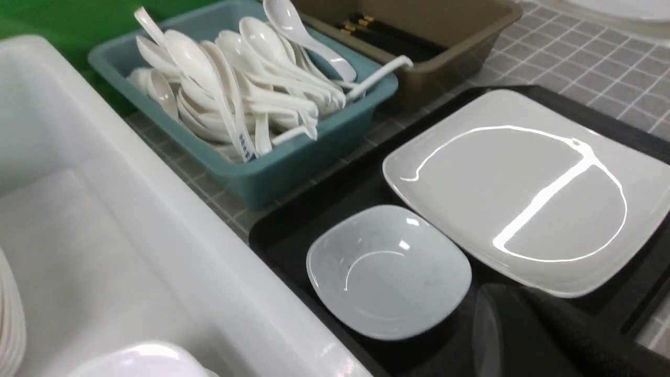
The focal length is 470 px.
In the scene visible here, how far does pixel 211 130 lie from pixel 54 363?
0.247 m

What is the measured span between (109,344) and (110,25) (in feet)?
1.221

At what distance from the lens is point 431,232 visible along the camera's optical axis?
0.438 metres

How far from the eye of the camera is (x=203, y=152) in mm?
432

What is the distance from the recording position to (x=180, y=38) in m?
0.497

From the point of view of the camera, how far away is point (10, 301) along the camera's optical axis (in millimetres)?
366

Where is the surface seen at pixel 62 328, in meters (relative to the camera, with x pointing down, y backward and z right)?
(0.113, -0.397, -0.230)

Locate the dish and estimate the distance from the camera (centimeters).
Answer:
(388,269), 43.0 centimeters

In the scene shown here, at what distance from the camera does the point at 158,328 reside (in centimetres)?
39.6

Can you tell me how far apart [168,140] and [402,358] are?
14.53 inches

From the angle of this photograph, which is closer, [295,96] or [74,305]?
[74,305]

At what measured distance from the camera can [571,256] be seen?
1.435 ft

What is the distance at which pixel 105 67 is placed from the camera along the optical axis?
1.739 feet

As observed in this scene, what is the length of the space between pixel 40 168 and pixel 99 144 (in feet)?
0.624

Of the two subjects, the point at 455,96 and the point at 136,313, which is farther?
the point at 455,96

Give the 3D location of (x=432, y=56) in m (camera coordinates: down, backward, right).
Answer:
(-0.197, -0.680, 0.137)

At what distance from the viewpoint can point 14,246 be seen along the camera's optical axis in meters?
0.458

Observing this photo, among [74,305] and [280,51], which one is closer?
[74,305]
